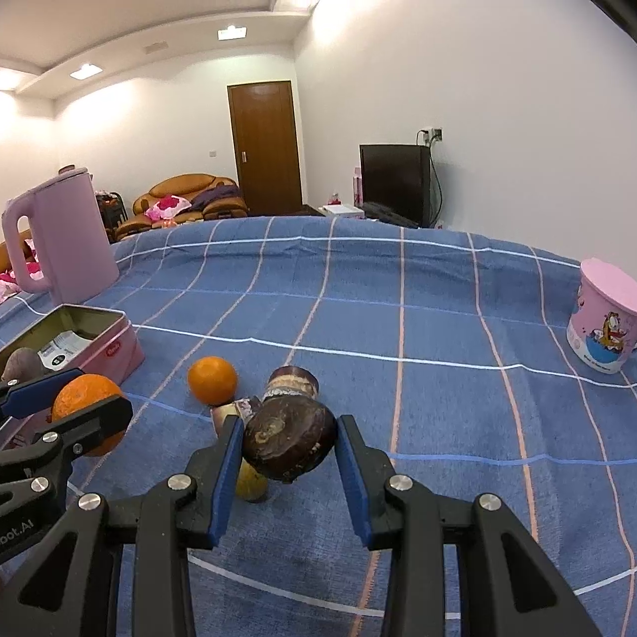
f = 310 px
In the image, which direction should the dark brown round fruit located at (290, 436) be nudged to increase its distance from the pink kettle, right or left?
Answer:
Right
When the dark brown round fruit located at (290, 436) is spotted after the pink kettle during a straight side-to-side glance across the photo, toward which side, right or left, is the glance moving?
Answer:
Right
Comparing closeness to the camera, which of these claims is accurate: the pink kettle is nearer or the dark brown round fruit located at (290, 436) is nearer?
Answer:
The dark brown round fruit is nearer
Dragging both straight at the camera, does the pink kettle reach it after the dark brown round fruit located at (290, 436)?
Answer:
Yes
